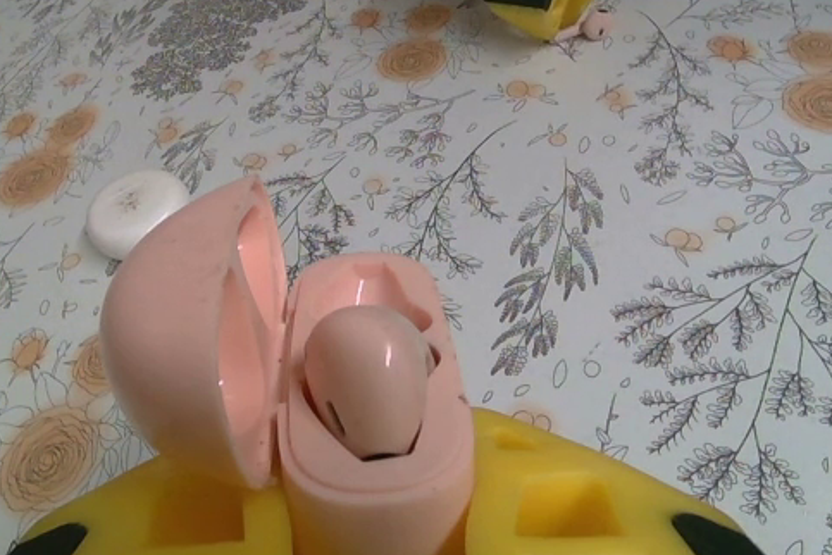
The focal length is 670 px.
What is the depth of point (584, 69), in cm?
34.5
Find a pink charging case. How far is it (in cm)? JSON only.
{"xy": [378, 509], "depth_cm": 6.3}
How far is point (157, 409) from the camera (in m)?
0.064
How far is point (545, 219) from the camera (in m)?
0.285
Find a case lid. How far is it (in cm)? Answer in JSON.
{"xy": [192, 324], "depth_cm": 6.5}
